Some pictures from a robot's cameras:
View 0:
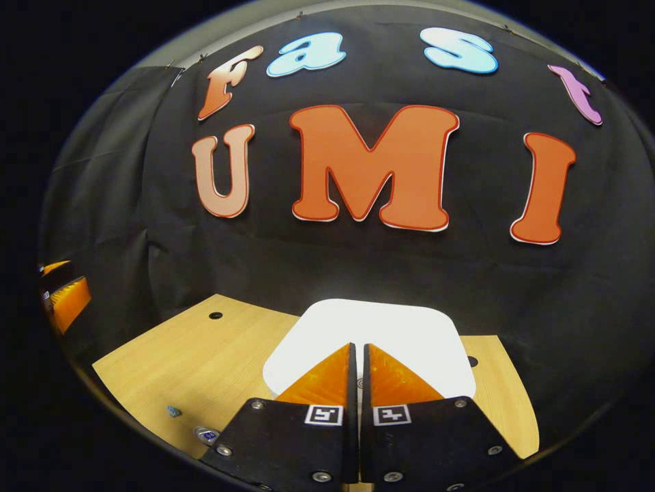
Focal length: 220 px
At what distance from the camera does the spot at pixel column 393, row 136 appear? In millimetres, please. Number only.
377
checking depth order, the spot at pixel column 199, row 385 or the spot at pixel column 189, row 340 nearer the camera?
spot at pixel column 199, row 385
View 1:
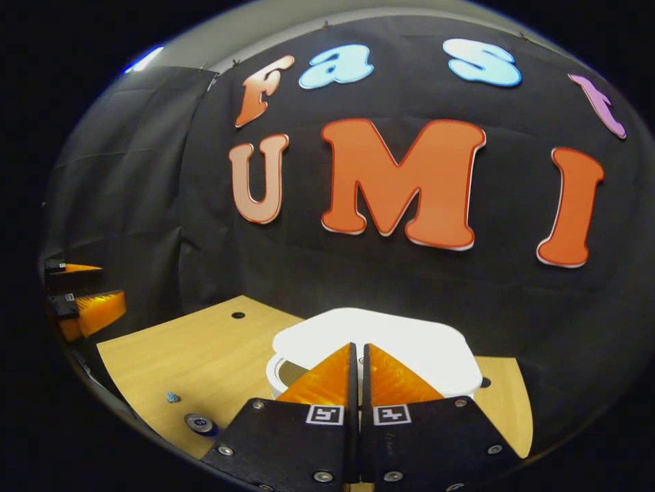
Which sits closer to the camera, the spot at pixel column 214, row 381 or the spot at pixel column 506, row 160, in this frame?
spot at pixel column 506, row 160
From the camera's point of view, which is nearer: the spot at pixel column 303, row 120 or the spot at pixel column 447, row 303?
spot at pixel column 447, row 303
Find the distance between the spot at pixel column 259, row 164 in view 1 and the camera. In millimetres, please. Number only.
627
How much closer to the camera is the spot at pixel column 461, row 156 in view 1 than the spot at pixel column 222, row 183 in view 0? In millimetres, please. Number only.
254
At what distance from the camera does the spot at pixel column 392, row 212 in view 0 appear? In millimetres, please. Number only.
434
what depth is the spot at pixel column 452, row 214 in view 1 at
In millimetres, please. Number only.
381
